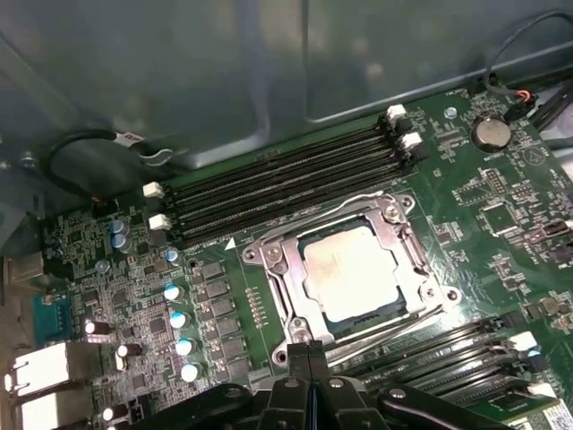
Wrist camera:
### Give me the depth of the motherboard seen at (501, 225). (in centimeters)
The range from the camera to the motherboard seen at (501, 225) is 19.7 centimetres.

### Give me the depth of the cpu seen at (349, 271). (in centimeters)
The range from the camera to the cpu seen at (349, 271) is 18.5 centimetres.

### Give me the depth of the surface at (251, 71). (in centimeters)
The range from the camera to the surface at (251, 71) is 16.6 centimetres.

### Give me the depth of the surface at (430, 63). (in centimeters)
The range from the camera to the surface at (430, 63) is 20.1 centimetres.

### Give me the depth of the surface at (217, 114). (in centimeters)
The range from the camera to the surface at (217, 114) is 18.6 centimetres.

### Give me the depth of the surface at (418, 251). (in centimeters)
The range from the camera to the surface at (418, 251) is 18.9 centimetres.

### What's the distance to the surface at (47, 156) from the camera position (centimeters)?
The depth of the surface at (47, 156) is 16.0 centimetres.

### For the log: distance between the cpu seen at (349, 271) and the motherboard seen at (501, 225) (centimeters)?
Taking depth into account, the cpu seen at (349, 271) and the motherboard seen at (501, 225) are 9.2 centimetres apart.

